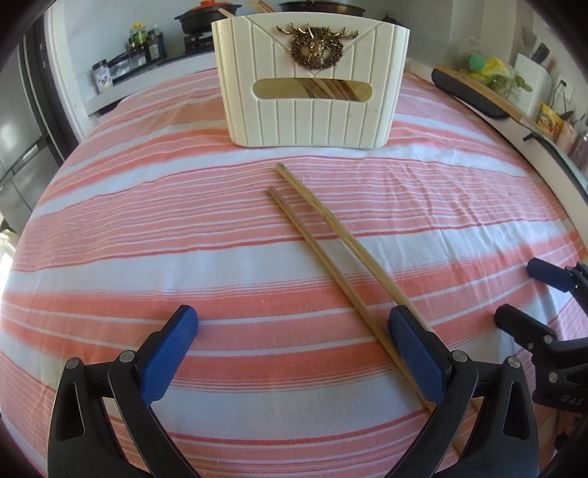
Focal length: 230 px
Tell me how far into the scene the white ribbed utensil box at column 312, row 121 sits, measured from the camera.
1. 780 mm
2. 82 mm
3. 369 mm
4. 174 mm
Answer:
4
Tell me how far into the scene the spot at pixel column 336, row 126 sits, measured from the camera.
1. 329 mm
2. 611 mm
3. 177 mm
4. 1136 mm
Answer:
3
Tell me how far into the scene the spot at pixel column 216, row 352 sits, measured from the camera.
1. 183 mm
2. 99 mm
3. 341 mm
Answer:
2
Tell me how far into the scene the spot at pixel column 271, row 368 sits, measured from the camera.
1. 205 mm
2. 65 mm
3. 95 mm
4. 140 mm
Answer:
3
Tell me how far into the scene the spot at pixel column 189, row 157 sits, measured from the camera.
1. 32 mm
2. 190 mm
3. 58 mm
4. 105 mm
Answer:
2
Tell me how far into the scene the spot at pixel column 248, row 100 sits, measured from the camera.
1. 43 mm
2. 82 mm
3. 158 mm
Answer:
3
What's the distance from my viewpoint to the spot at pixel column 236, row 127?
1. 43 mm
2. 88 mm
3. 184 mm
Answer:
3
